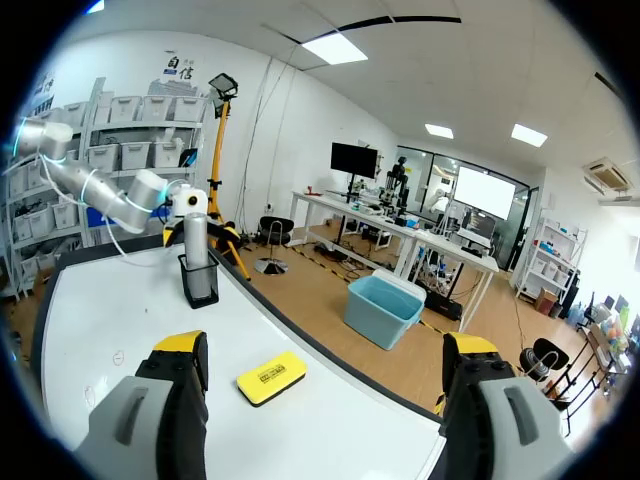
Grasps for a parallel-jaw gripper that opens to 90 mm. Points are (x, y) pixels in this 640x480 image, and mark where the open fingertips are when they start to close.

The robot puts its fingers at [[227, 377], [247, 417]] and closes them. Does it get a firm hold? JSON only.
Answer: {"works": false, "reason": "slips"}

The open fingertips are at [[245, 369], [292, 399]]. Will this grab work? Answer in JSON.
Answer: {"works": true}

